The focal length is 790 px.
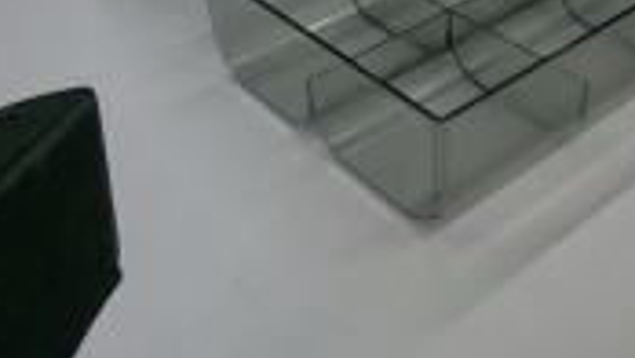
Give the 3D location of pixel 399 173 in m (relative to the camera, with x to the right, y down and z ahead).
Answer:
(0.024, -0.002, 0.230)

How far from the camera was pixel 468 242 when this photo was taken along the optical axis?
229mm

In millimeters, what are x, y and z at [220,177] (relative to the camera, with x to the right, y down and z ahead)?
(-31, -1, 263)

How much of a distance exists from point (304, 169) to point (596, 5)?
0.464 feet

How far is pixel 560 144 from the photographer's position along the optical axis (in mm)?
251

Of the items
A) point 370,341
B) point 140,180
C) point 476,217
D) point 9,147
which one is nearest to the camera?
point 9,147

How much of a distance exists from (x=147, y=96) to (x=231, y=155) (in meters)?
0.05

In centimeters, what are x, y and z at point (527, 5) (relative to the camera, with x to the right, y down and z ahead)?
(8.1, -6.7, 29.6)

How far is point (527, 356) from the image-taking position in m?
0.20

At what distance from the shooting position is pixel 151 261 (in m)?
0.24

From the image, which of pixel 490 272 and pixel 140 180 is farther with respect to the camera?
pixel 140 180

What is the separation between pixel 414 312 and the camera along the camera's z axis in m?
0.21

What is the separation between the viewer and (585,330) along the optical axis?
0.20 m

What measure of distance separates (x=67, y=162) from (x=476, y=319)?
0.14m

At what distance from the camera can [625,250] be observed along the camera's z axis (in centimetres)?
22.0

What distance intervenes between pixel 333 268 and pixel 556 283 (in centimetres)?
6.3

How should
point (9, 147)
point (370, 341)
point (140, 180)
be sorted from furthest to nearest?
point (140, 180) > point (370, 341) > point (9, 147)

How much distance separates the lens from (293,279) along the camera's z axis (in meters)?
0.23

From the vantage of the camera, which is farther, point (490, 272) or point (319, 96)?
point (319, 96)

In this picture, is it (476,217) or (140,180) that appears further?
(140,180)

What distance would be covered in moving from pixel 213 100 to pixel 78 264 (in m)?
0.21

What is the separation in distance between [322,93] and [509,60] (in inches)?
3.11

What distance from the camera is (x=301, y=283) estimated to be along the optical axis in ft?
0.74
